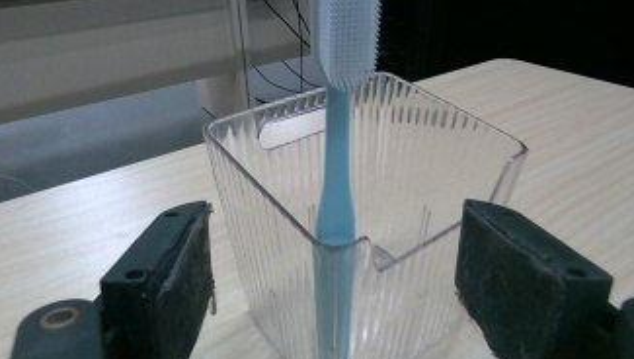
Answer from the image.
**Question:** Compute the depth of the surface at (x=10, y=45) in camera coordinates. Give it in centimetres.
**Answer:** 132.0 centimetres from the camera.

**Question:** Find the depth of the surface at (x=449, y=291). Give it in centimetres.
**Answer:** 19.7 centimetres or so.

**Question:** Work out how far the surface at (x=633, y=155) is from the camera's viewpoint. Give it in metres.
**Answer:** Roughly 0.381 metres.

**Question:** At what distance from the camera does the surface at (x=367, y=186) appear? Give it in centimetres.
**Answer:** Estimated at 26.2 centimetres.

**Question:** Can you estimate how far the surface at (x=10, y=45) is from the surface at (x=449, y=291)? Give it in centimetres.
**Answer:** About 159.9 centimetres.

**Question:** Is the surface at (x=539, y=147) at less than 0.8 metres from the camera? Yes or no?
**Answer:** Yes.

